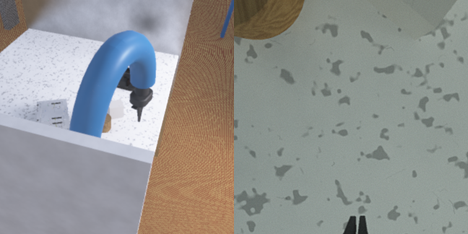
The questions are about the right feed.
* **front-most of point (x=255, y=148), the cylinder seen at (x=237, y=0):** cylinder seen at (x=237, y=0)
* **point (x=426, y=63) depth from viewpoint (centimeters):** 17.9
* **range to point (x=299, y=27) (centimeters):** 18.1
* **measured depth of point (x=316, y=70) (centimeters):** 18.4
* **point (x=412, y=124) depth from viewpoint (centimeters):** 18.5
